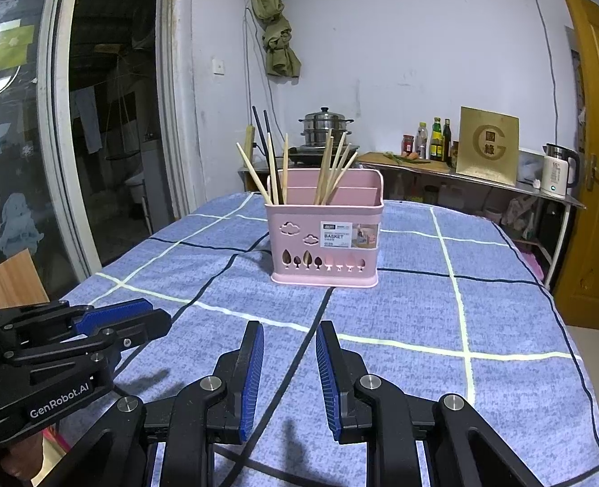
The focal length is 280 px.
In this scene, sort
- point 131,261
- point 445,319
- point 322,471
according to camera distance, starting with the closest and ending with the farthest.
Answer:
1. point 322,471
2. point 445,319
3. point 131,261

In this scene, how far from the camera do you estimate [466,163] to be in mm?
1039

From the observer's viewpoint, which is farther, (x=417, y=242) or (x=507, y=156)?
(x=507, y=156)

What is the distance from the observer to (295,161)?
141.2 centimetres

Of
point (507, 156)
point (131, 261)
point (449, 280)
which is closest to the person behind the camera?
point (449, 280)

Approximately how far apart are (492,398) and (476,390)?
1.9 centimetres

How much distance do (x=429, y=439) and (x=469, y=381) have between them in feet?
0.633

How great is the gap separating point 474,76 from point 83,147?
346.0 cm

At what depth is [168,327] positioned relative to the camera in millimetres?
159

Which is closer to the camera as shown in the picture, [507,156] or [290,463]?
[290,463]

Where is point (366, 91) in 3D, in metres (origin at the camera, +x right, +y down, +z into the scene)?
(0.413, -0.934, 1.480)

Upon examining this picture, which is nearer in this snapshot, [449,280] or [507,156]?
[449,280]

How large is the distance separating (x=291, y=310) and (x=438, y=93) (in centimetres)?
159.2

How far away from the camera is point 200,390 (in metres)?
0.071

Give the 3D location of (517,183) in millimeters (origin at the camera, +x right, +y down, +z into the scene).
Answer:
(1020, -296, 970)

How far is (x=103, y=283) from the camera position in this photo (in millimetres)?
383

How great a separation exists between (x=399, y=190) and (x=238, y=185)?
90.9 cm

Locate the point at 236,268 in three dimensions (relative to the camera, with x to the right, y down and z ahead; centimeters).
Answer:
(-9.5, 3.7, 40.9)

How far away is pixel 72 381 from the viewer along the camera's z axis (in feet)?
0.238

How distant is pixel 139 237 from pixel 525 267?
9.434 ft

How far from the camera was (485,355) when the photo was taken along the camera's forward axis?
22.1cm

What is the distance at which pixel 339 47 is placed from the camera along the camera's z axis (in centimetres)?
142.2

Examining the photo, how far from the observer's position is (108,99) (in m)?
2.255
